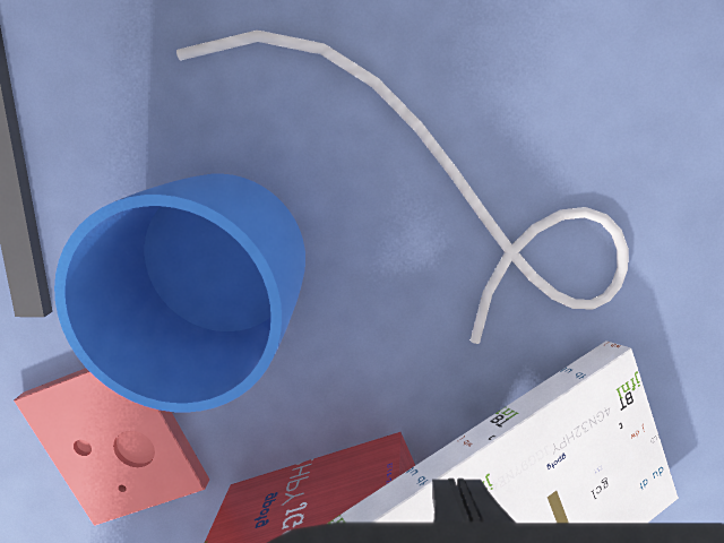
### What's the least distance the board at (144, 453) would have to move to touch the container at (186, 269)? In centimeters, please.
3.0

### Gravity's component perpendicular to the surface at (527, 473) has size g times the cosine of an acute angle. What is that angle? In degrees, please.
29

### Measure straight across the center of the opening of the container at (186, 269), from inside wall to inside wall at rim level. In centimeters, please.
7.3

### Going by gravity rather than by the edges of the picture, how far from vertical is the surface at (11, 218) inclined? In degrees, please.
90

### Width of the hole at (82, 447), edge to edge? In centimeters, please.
0.9

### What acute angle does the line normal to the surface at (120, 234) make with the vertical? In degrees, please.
87

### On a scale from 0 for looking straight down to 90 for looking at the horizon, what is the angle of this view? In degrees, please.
18

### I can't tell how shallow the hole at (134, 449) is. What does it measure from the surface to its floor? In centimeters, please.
0.3

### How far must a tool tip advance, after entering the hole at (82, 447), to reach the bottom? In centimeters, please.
0.3

